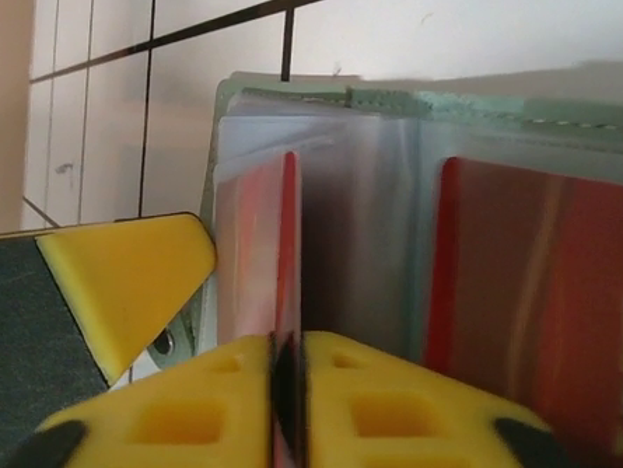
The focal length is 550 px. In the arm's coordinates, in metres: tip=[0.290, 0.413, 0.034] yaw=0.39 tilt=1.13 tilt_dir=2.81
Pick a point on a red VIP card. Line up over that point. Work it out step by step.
Red VIP card: pixel (577, 300)
Going straight down, the gripper lands at: (384, 351)
Offset right in the picture ≈ 0.042 m
Offset up in the picture ≈ 0.012 m
Picture right, in the arm's axes = (cos(yaw), sin(yaw)) = (cos(0.39), sin(0.39)) = (0.925, 0.380)
Picture up, in the arm's axes = (-sin(yaw), cos(yaw)) = (-0.380, 0.925)
Move = offset right × picture right + offset up × picture up = 0.042 × (0.925, 0.380) + 0.012 × (-0.380, 0.925) = (0.034, 0.027) m
New position = tip + move = (0.290, 0.413) + (0.034, 0.027) = (0.324, 0.440) m
Length of the move = √(0.034² + 0.027²) = 0.043 m
Lined up to begin with (within 0.02 m)? 0.043 ≥ 0.02, so no
